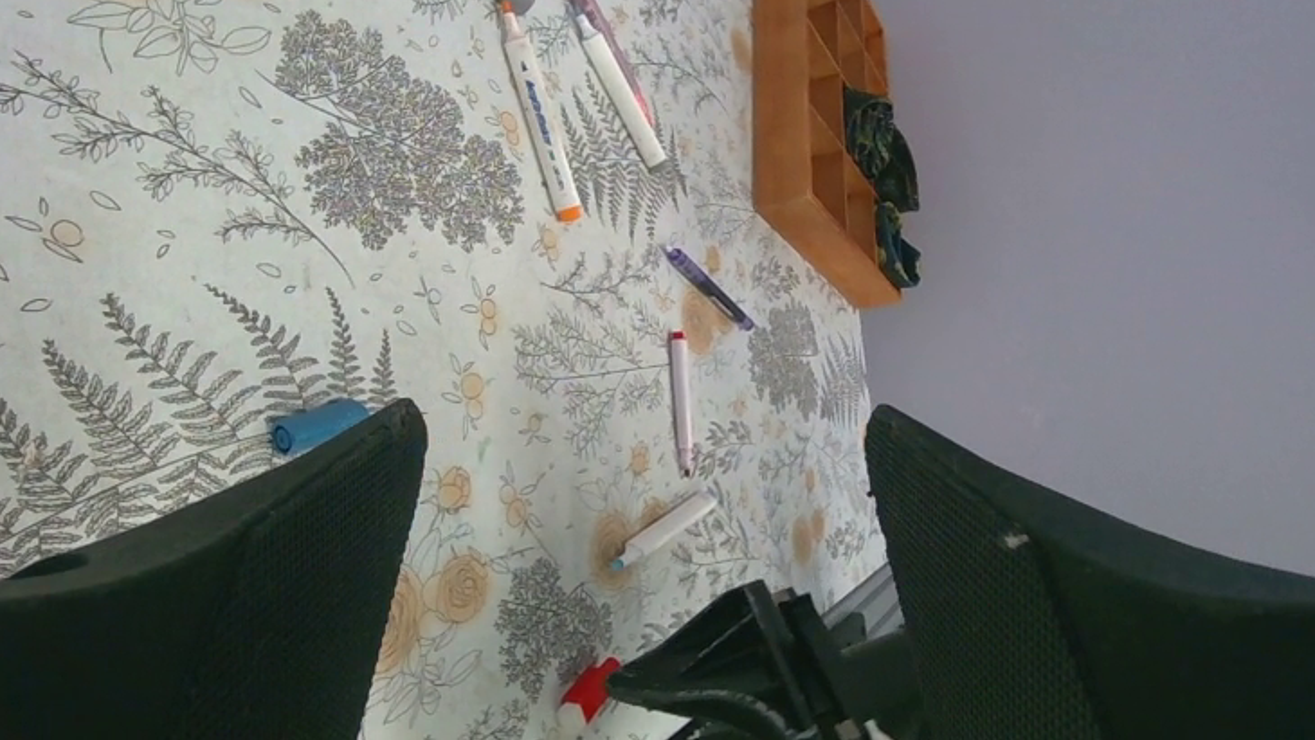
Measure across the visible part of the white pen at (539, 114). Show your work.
Real span ≈ 11.1 cm
Edge pixels: (505, 0), (570, 219)
Span in the image = sqrt((570 - 505)^2 + (219 - 0)^2) = 228 px
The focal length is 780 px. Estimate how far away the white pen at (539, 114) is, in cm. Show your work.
Distance = focal length * real span / span in the image = 780 * 11.1 / 228 = 38.0 cm
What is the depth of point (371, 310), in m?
0.292
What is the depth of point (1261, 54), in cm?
72.8
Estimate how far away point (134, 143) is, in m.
0.226
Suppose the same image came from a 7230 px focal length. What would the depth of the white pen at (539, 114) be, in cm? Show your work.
Distance = focal length * real span / span in the image = 7230 * 11.1 / 228 = 352.0 cm
